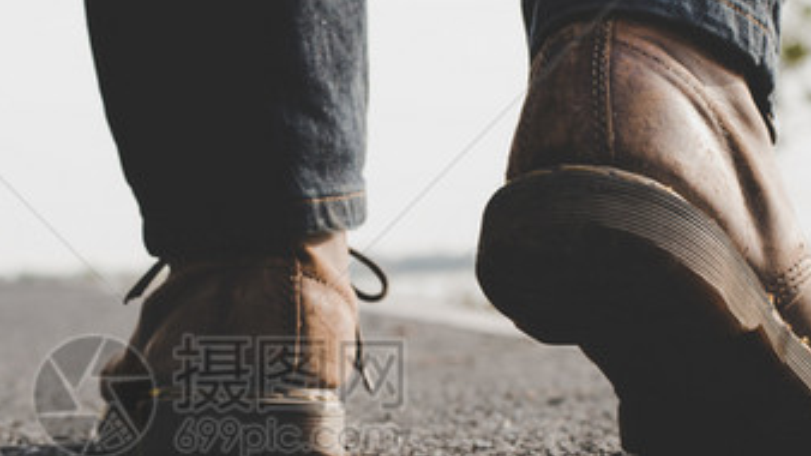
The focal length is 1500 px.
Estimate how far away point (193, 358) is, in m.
0.664
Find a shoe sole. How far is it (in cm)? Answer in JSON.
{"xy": [670, 325], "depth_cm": 54.4}
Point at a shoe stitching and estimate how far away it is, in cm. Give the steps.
Pixel: (605, 80)
Edges: (603, 20), (610, 159)
Span in the image = √((610 − 603)² + (159 − 20)²) = 139 px
True span ≈ 5.2 cm
Depth = focal length × true span ÷ span in the image = 1500 × 5.2 ÷ 139 = 56.1 cm
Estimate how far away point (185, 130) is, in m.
0.656
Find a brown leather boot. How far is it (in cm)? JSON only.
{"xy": [675, 258], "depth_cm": 52.4}
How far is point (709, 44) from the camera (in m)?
0.577
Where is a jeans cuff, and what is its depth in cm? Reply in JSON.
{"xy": [668, 6], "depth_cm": 56.5}
